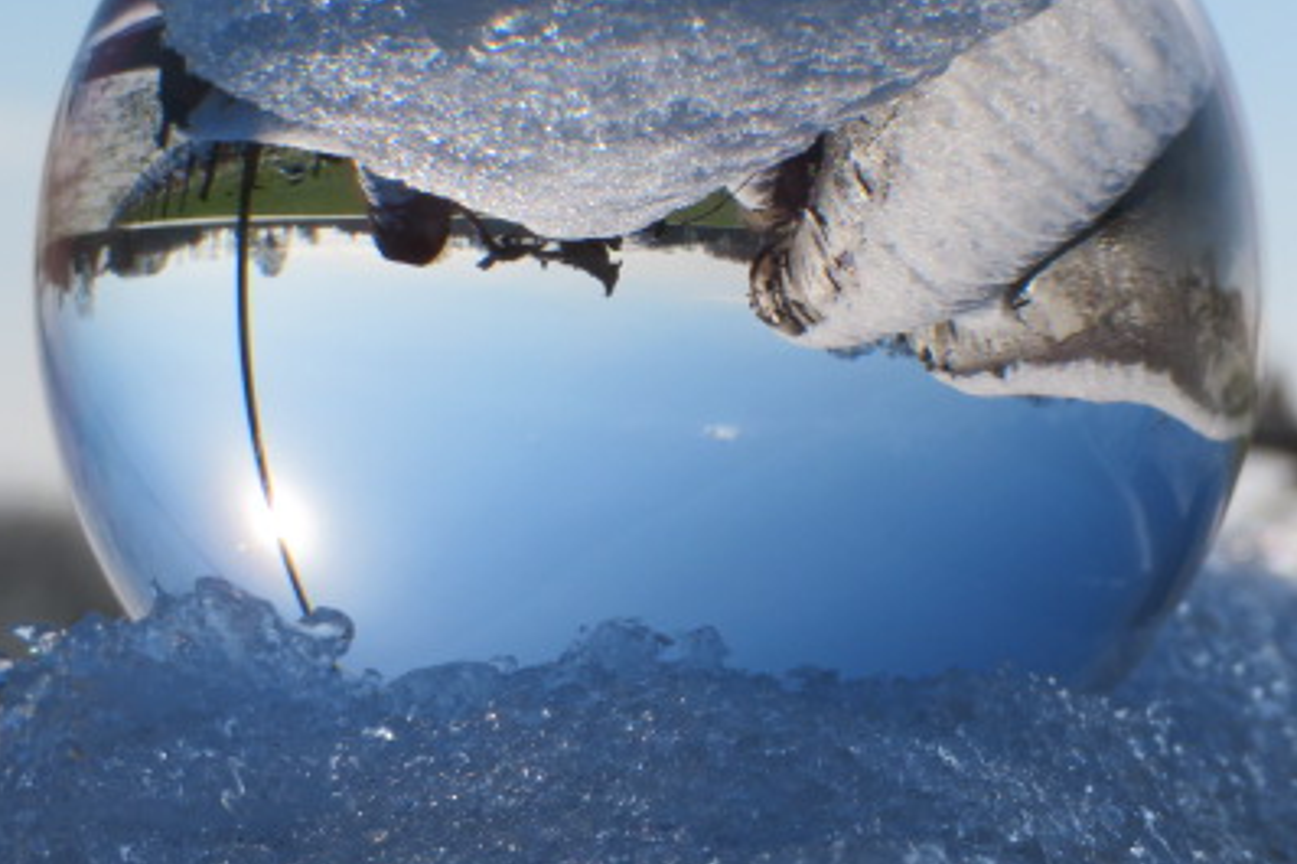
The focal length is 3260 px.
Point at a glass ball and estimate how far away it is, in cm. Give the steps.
Pixel: (656, 207)
Edges: (50, 148), (1253, 255)
Apparent size = √((1253 - 50)² + (255 - 148)²) = 1208 px
Real size ≈ 7.9 cm
Depth = focal length · real size / apparent size = 3260 · 7.9 / 1208 = 21.3 cm
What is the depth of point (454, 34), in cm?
20.7
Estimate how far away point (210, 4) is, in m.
0.218
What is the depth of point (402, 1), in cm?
20.9
